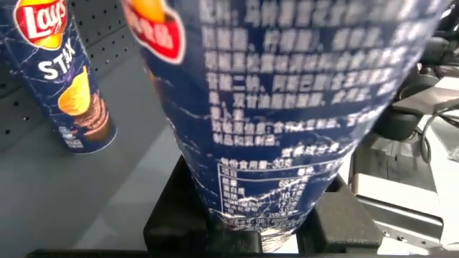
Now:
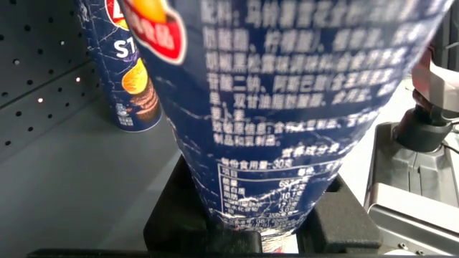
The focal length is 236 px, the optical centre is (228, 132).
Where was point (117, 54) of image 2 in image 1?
[44, 76]
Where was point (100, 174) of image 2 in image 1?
[48, 208]
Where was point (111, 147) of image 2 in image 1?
[61, 175]
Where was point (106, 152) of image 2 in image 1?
[55, 181]
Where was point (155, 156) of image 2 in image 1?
[112, 179]
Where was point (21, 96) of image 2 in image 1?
out of view
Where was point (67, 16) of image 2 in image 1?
out of view
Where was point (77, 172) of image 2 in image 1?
[20, 210]
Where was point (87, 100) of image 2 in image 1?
[32, 124]
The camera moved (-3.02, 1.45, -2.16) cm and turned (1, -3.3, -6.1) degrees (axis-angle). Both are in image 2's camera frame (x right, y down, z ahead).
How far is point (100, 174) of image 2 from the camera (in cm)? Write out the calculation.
Same point in image 1: (48, 208)
Lens distortion: small
With the camera's turn undone = (48, 208) rotated by (-1, 3.3, 6.1) degrees = (61, 191)
Disparity in x = 61 - 100 = -39 px
Pixels from centre = 61 - 228 = -167 px
Depth = (focal length * move right - pixels from centre * move ahead) / disparity = (236 * (-3.02) - (-167) * (-2.16)) / (-39) = (-712.72 - 360.72) / (-39) = -1073.44 / (-39) = 27.5 cm
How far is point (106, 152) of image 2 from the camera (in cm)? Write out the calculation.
Same point in image 1: (55, 181)
Lens distortion: small
With the camera's turn undone = (55, 181) rotated by (-1, 3.3, 6.1) degrees = (70, 166)
Disparity in x = 70 - 106 = -36 px
Pixels from centre = 70 - 228 = -158 px
Depth = (focal length * move right - pixels from centre * move ahead) / disparity = (236 * (-3.02) - (-158) * (-2.16)) / (-36) = (-712.72 - 341.28) / (-36) = -1054 / (-36) = 29.3 cm
